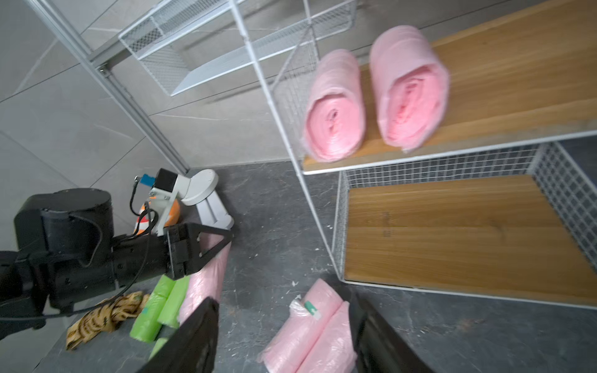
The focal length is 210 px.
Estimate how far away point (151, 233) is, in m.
0.29
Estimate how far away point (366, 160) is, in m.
0.18
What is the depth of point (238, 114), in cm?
60.5
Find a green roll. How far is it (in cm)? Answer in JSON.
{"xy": [168, 316], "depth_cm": 39.3}
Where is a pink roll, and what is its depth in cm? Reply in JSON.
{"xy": [334, 123], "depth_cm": 17.3}
